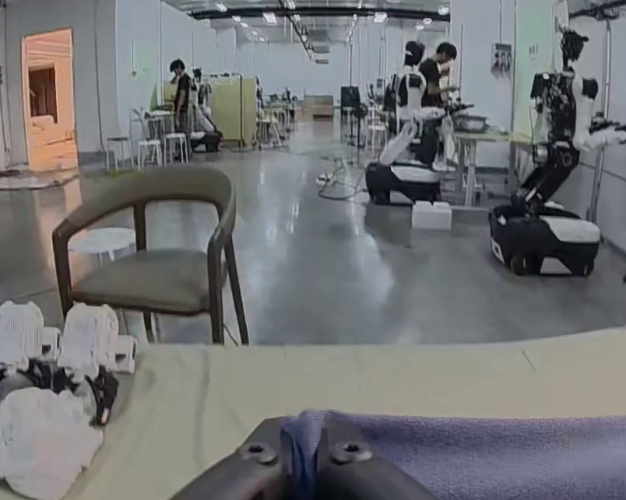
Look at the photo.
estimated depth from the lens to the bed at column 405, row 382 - 0.87 meters
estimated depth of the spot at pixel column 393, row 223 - 3.60 meters
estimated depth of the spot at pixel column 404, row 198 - 3.99 meters
